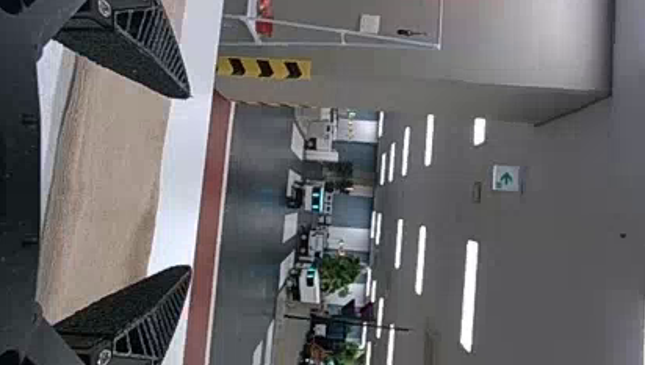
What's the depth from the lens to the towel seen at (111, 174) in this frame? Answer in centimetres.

38.0 centimetres or so.

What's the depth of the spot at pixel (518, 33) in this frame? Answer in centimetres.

213.7 centimetres or so.

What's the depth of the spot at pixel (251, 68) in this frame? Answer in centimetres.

225.6 centimetres or so.

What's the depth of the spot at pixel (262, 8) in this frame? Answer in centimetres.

201.7 centimetres or so.

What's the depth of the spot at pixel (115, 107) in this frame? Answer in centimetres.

36.7 centimetres or so.

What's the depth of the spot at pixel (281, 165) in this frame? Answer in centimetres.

597.3 centimetres or so.

